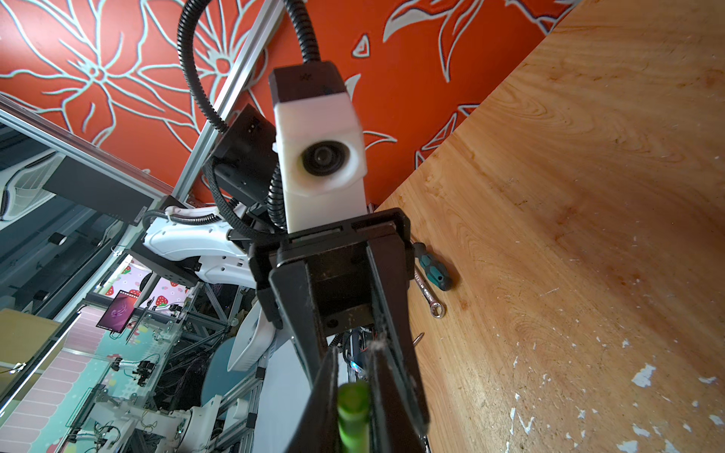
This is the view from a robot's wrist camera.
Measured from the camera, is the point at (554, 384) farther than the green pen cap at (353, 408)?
yes
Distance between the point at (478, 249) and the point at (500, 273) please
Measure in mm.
51mm
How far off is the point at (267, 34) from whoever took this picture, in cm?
47.6cm
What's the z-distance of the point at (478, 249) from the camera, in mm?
391mm
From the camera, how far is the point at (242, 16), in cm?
47.6cm
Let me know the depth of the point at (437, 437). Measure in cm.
31.3cm
